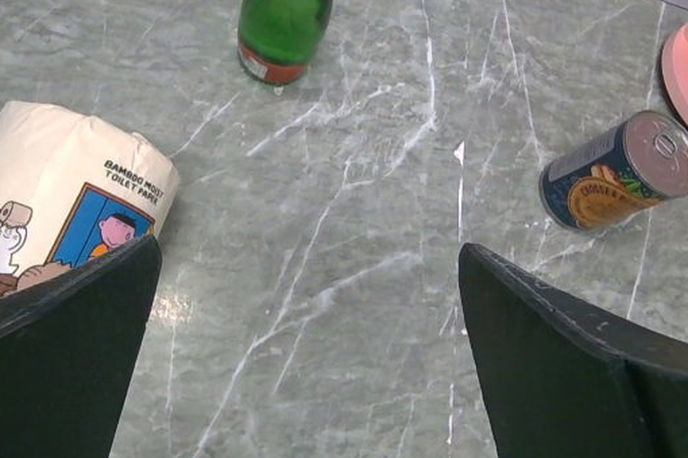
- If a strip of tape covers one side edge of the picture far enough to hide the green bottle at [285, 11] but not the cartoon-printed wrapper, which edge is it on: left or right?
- right
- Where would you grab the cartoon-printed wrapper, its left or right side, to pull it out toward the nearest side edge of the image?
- left
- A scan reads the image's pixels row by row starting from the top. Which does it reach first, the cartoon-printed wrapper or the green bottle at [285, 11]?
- the green bottle
